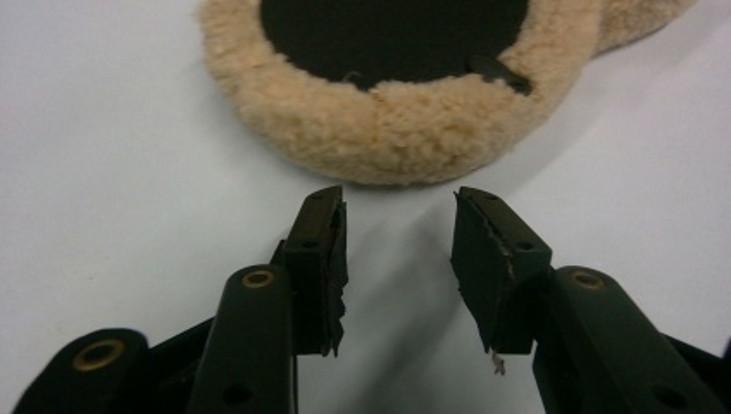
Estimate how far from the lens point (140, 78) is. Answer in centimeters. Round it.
~15 cm
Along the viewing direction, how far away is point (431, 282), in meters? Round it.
~0.11 m
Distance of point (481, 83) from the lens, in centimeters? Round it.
~9 cm
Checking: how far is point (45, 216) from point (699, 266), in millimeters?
~207 mm
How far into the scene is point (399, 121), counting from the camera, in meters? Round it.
~0.09 m
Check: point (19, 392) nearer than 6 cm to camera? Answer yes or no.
No
